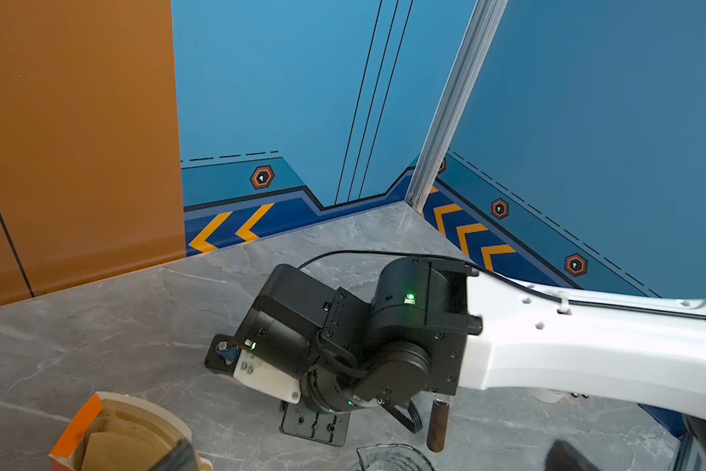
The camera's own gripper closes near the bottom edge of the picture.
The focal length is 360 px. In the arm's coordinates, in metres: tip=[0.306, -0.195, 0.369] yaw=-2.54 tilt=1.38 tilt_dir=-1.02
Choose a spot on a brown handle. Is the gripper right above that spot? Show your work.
Brown handle: pixel (441, 409)
Where the gripper would land: below the picture
Error right in the picture ≈ 0.167 m
Error up in the picture ≈ 0.194 m
Picture right, in the arm's axes = (cos(yaw), sin(yaw)) = (cos(-2.54), sin(-2.54)) = (-0.824, -0.566)
Picture up, in the arm's axes = (-sin(yaw), cos(yaw)) = (0.566, -0.824)
Move = error right · picture right + error up · picture up = 0.167 · (-0.824, -0.566) + 0.194 · (0.566, -0.824) = (-0.028, -0.254) m
New position = tip + move = (0.306, -0.195) + (-0.028, -0.254) = (0.278, -0.449) m
Distance to move = √((-0.028)² + (-0.254)²) = 0.256 m
Lined up (within 0.02 m)? 0.256 ≥ 0.02, so no
